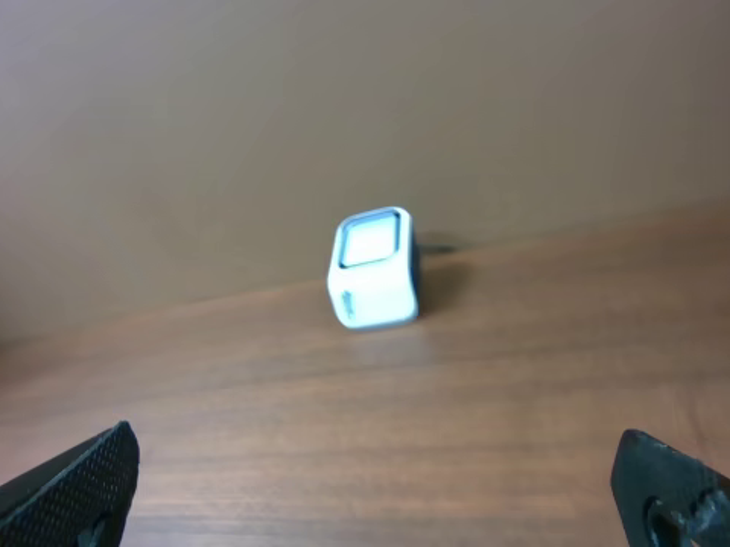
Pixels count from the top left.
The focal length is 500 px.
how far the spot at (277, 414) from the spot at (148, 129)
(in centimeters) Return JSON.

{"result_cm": 43.2}

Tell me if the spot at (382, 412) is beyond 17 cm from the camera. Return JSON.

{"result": true}

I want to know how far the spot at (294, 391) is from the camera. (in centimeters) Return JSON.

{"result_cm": 47.5}

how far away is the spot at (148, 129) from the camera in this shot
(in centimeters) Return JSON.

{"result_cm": 65.6}

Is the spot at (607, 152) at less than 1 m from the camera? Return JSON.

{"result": true}

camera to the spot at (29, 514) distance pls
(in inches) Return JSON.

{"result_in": 2.6}

